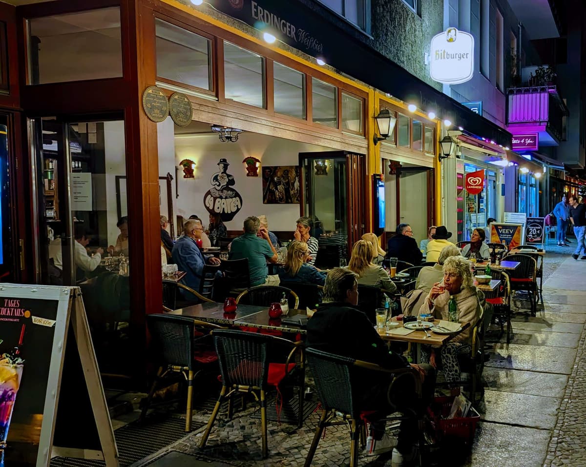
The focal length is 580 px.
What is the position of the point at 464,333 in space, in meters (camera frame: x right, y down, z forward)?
(1.51, 0.88, 5.08)

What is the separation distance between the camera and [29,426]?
3240 mm

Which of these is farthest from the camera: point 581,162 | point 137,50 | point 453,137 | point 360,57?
point 581,162

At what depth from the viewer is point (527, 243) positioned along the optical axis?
1653 centimetres

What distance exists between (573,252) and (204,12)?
18.1 m

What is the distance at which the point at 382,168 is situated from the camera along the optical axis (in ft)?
38.7

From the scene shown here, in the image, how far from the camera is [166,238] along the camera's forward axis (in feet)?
32.1

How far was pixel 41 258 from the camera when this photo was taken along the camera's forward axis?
5535mm

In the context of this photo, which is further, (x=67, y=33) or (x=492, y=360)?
(x=492, y=360)

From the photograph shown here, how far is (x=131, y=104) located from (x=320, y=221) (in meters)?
7.05

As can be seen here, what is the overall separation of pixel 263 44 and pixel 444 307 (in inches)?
156

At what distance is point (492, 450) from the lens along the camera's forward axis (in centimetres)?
427

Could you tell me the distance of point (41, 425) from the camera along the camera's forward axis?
319 cm

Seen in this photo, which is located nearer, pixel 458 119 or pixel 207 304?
pixel 207 304

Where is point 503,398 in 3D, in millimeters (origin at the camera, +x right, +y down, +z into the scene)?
(1959, 1538, 5391)

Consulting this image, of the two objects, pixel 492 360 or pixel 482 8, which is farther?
pixel 482 8

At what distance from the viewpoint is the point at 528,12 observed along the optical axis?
73.6ft

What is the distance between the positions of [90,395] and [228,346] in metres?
1.14

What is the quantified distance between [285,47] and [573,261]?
13.1 m

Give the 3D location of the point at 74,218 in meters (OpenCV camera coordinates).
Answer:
(-2.09, -0.14, 5.54)

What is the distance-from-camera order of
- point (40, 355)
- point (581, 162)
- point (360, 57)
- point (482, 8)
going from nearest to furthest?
1. point (40, 355)
2. point (360, 57)
3. point (482, 8)
4. point (581, 162)

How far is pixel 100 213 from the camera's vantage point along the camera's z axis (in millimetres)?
5523

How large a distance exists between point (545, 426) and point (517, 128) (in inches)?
788
